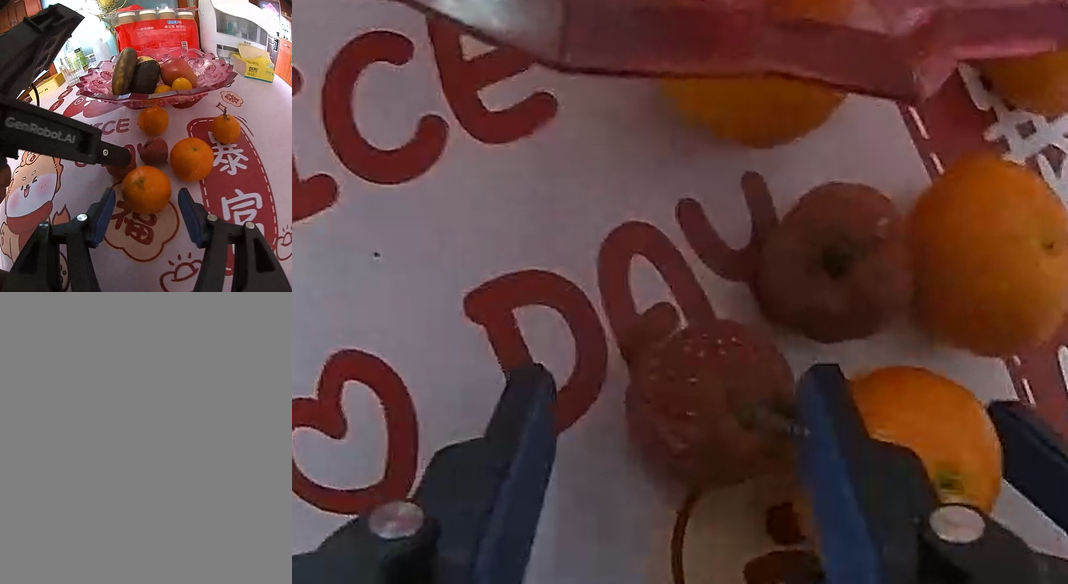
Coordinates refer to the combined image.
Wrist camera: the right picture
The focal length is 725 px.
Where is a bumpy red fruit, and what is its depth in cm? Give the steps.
Position in the image: (706, 408)
Edges: (709, 322), (709, 487)
Size in pixels = 487 - 322 = 165 px
Actual size: about 3.0 cm
Distance = focal length * actual size / size in pixels = 725 * 3.0 / 165 = 13.2 cm
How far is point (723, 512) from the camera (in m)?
0.14
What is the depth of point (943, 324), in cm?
15.2
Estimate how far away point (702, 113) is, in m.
0.14
